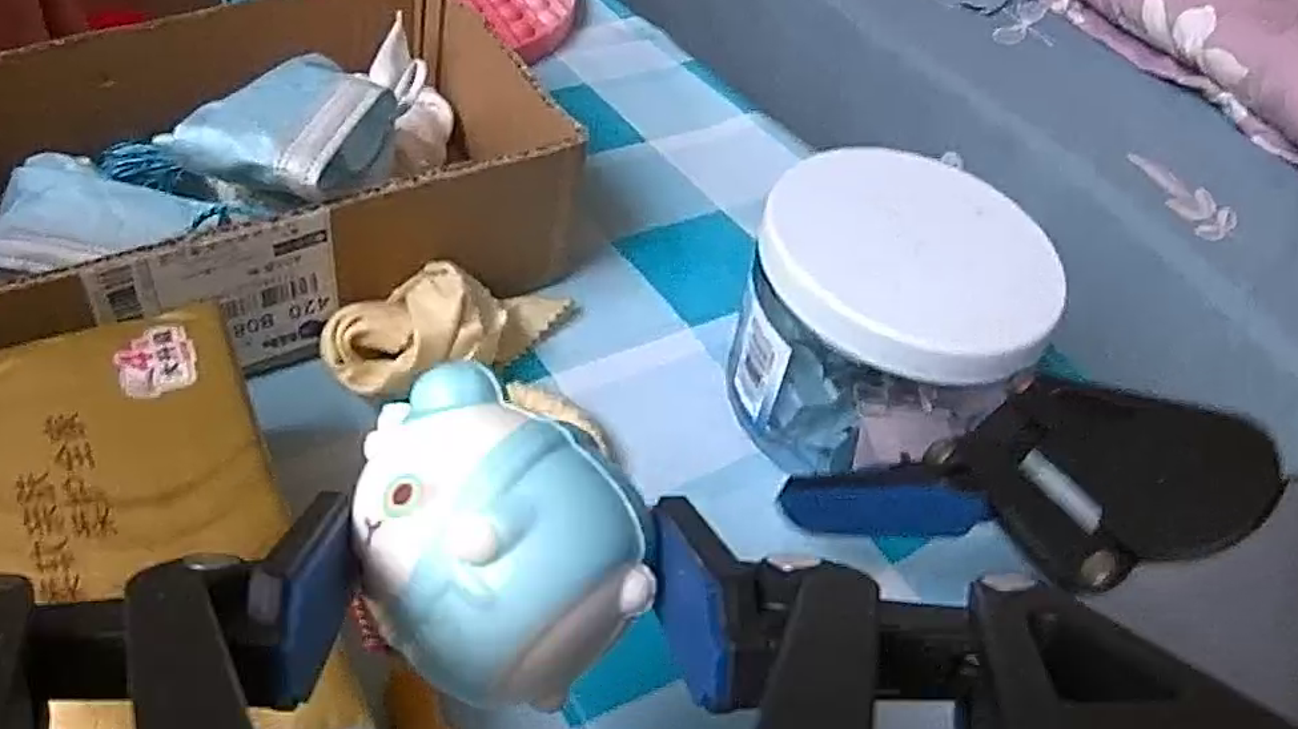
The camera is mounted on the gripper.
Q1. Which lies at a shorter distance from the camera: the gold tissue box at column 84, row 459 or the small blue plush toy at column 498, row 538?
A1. The small blue plush toy is closer to the camera.

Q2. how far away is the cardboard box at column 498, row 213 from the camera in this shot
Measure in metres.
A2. Somewhere near 0.320 m.

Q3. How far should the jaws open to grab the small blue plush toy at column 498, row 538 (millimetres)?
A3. Just about 45 mm.

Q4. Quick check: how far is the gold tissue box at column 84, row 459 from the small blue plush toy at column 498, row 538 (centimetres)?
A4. Approximately 12.9 cm.

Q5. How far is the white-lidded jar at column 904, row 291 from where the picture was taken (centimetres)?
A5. The depth is 26.0 cm.

